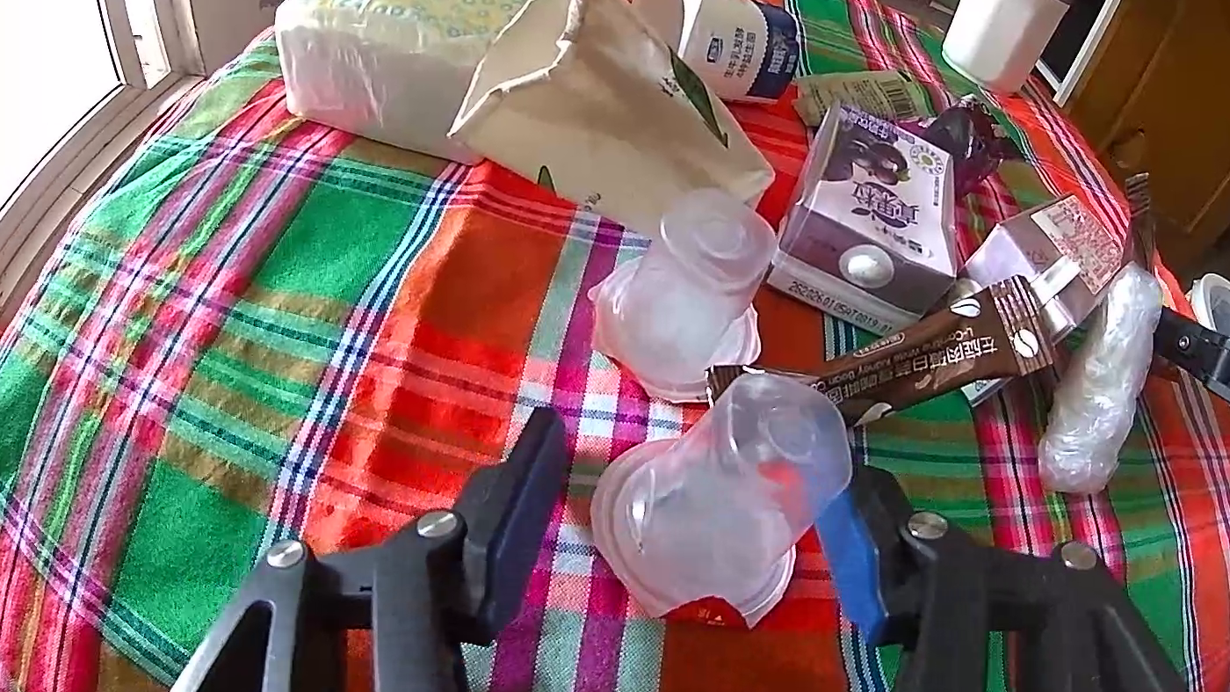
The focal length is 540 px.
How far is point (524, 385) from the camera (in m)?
0.130
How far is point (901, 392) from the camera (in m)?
0.125
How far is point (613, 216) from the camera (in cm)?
15.0
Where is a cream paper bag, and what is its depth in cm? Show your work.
Location: (600, 115)
Endpoints: (541, 183), (685, 66)
Size in pixels = √((685 − 541)² + (183 − 66)²) = 186 px
Physical size ≈ 5.0 cm
Depth = focal length × physical size ÷ size in pixels = 540 × 5.0 ÷ 186 = 14.5 cm
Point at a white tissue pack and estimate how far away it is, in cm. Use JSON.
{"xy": [407, 36], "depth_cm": 14.1}
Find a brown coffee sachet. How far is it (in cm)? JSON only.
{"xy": [934, 357], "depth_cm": 12.3}
